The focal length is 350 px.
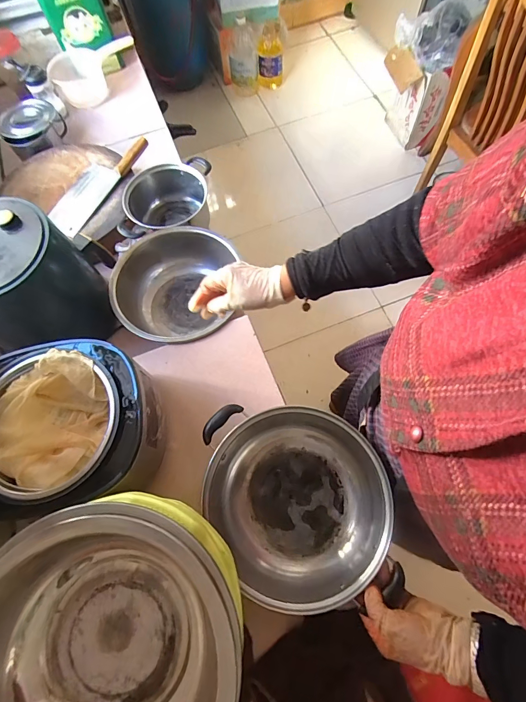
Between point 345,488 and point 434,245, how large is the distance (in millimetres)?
395

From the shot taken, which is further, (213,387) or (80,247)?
(80,247)

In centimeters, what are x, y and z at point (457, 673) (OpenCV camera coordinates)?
(20.9, 34.6, 37.7)

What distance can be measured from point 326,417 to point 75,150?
0.971 metres

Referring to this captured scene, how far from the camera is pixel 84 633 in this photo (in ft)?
1.384

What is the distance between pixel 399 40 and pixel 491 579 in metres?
2.047

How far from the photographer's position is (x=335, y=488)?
57.7 centimetres

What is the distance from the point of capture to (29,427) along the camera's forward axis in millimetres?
483

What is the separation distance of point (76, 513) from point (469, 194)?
50.0cm

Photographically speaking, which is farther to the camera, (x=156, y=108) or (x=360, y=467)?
(x=156, y=108)

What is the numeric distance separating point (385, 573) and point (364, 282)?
1.296 ft

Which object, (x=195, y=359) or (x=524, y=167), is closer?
(x=524, y=167)

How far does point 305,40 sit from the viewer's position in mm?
2060

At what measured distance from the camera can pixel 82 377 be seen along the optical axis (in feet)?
1.660

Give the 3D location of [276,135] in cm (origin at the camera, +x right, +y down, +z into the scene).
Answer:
(7.1, -116.0, 190.1)

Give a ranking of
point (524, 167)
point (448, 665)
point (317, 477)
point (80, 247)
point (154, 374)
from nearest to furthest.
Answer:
point (524, 167)
point (448, 665)
point (317, 477)
point (154, 374)
point (80, 247)

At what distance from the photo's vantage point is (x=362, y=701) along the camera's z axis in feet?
1.520

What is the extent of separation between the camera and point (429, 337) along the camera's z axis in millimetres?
262

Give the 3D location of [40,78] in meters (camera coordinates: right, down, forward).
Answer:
(-0.630, -0.772, 1.001)

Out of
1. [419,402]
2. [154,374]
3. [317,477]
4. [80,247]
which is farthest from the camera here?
[80,247]

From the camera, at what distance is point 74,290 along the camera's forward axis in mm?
730

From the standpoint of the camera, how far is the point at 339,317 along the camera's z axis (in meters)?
1.390

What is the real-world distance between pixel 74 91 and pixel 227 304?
41.94 inches
